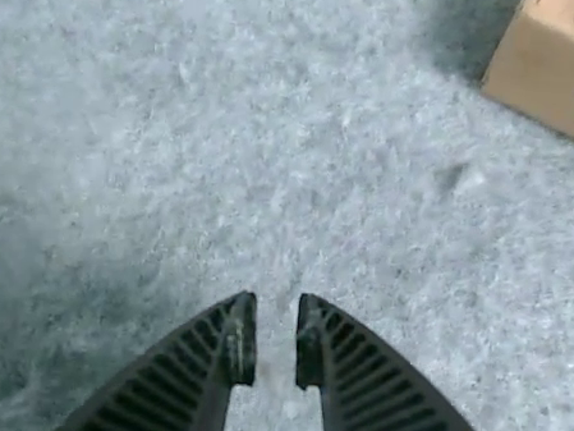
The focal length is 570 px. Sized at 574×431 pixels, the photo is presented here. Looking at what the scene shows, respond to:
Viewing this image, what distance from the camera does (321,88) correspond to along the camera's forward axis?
241 millimetres

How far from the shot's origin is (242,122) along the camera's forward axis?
23.9 cm

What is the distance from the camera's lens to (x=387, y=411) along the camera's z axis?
0.308 ft

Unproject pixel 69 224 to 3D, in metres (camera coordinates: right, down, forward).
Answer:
(-0.086, 0.003, 0.231)

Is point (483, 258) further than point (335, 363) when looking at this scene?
Yes

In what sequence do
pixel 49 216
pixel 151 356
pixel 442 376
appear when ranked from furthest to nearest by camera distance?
1. pixel 49 216
2. pixel 442 376
3. pixel 151 356

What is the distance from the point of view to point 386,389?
0.099 m

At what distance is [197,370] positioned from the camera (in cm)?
10.5

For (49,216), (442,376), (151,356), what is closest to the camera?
(151,356)

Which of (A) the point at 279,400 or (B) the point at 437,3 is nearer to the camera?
(A) the point at 279,400

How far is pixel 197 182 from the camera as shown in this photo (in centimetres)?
23.2

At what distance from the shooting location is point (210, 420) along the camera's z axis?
4.02 inches

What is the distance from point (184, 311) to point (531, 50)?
0.504 feet

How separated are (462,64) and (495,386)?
0.128 meters

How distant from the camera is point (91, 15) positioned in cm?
26.3

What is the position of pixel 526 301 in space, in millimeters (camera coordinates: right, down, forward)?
(86, 31, 205)

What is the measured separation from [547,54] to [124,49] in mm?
173

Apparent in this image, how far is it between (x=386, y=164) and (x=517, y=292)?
0.222 feet

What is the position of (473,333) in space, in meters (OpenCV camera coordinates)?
(0.066, 0.042, 0.204)

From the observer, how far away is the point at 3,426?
0.208 m

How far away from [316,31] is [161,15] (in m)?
0.070

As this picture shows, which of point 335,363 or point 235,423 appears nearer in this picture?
point 335,363
